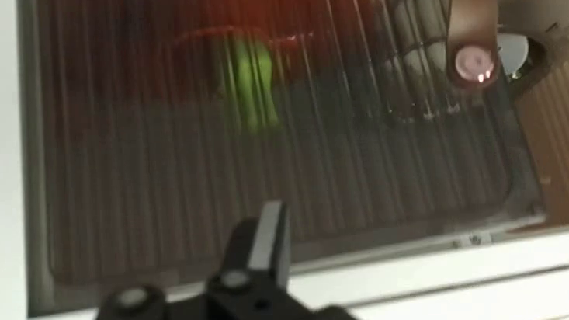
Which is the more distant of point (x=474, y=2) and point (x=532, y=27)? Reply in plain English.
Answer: I'd go with point (x=532, y=27).
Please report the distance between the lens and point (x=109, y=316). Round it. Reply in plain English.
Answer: Estimated at 11 centimeters.
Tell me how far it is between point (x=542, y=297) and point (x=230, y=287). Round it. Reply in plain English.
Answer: Close to 19 centimeters.
